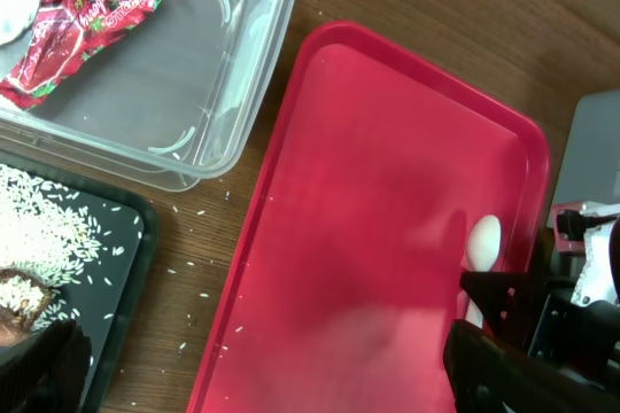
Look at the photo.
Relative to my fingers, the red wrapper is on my left.
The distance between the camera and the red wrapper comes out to 9.8 inches.
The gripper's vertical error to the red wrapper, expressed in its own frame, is 2.8 inches up.
